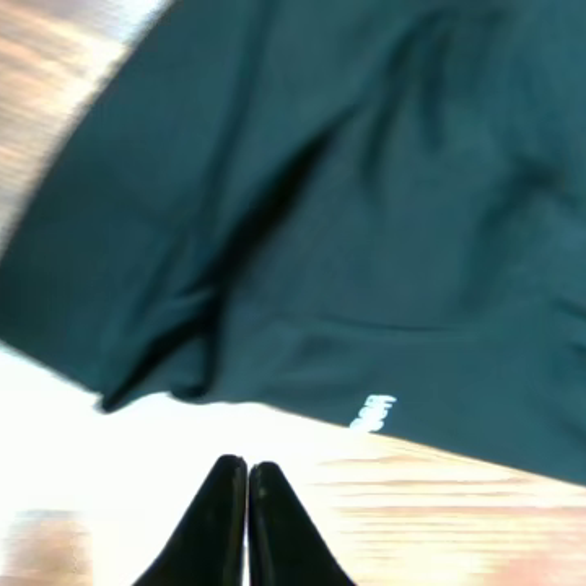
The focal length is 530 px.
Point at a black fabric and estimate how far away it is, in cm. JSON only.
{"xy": [399, 205], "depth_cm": 25.2}
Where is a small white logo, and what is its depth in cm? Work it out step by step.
Position in the image: (376, 407)
Edges: (363, 430), (385, 396)
Size in the image = sqrt((385 - 363)**2 + (430 - 396)**2) = 40 px
True size ~ 2.5 cm
Distance from the camera = focal length * true size / size in the image = 530 * 2.5 / 40 = 33.1 cm
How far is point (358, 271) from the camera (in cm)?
26.1
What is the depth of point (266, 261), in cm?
22.5
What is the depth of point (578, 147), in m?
0.27
